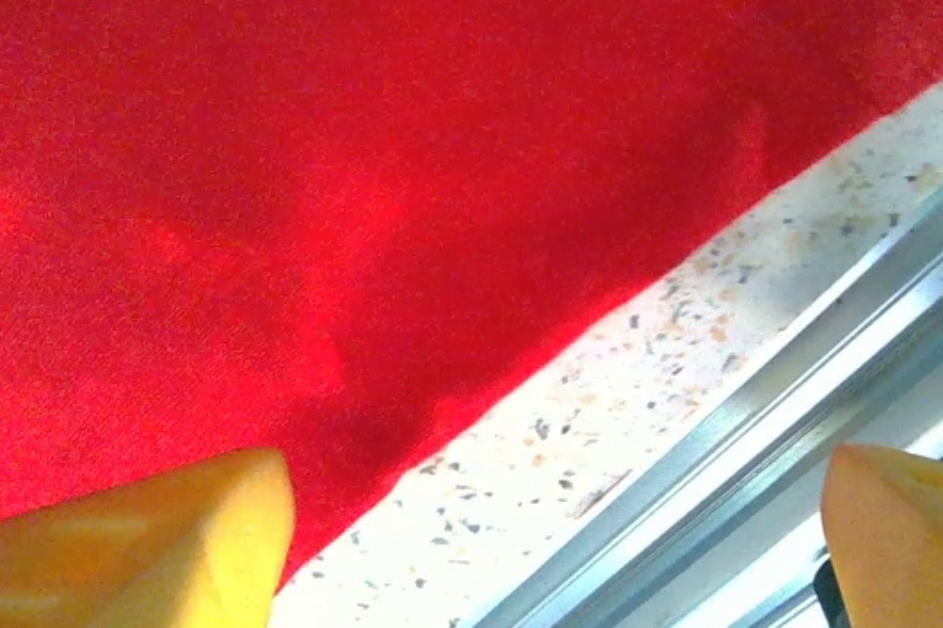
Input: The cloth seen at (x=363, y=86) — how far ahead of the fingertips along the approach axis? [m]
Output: 0.020 metres
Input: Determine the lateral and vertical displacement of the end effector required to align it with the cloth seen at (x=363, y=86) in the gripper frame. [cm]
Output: 2.5 centimetres to the left, then 4.9 centimetres up
